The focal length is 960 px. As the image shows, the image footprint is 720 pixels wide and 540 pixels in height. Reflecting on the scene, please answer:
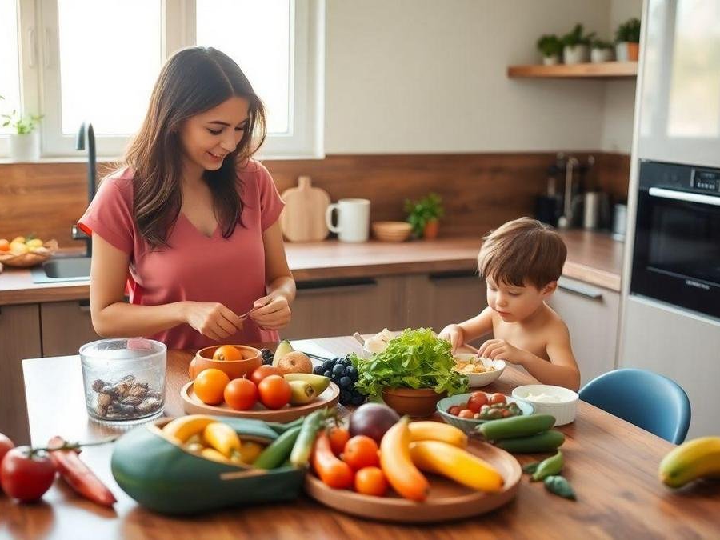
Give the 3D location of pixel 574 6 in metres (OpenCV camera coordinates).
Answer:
(0.94, -1.15, 4.17)

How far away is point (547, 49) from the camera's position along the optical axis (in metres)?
4.02

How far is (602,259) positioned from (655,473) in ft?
6.73

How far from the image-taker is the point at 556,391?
1873 millimetres

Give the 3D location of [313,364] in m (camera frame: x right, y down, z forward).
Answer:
(-0.10, 0.21, 2.11)

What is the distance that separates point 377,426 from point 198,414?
14.3 inches

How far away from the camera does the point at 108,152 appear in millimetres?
3629

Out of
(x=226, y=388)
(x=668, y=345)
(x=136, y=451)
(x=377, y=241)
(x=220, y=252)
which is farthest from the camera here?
(x=377, y=241)

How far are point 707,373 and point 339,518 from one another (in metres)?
1.96

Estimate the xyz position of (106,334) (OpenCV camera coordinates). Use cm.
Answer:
(-58, 15, 221)

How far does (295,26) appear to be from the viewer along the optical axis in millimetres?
3788

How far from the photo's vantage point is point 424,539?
134cm

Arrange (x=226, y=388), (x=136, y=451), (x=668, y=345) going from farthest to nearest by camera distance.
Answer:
(x=668, y=345) > (x=226, y=388) > (x=136, y=451)

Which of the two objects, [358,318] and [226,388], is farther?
[358,318]

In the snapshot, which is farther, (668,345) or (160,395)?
(668,345)

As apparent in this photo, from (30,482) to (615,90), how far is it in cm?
346

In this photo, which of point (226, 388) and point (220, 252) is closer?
point (226, 388)

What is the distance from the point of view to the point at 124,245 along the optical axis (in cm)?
219

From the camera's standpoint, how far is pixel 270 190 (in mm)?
2444

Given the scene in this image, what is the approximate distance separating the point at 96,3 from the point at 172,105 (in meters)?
1.57

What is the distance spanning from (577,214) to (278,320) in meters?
2.40

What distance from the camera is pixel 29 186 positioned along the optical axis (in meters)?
3.42

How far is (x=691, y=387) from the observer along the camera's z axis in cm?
307
